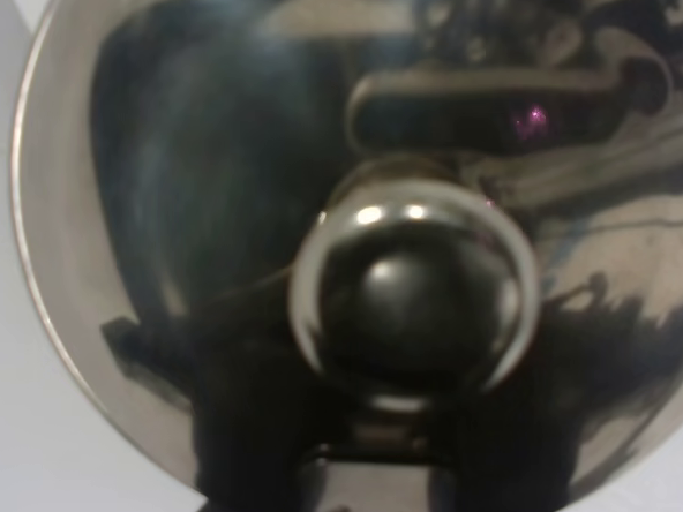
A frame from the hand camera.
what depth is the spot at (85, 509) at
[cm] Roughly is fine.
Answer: 39 centimetres.
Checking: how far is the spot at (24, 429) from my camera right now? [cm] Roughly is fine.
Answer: 38 centimetres.
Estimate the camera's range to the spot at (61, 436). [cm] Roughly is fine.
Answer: 39 centimetres.
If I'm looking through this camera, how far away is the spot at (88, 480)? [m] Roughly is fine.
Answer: 0.40 metres.
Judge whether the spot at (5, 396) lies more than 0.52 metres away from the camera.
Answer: Nope.
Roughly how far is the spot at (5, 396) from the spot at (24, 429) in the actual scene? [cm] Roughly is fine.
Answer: 2 centimetres.
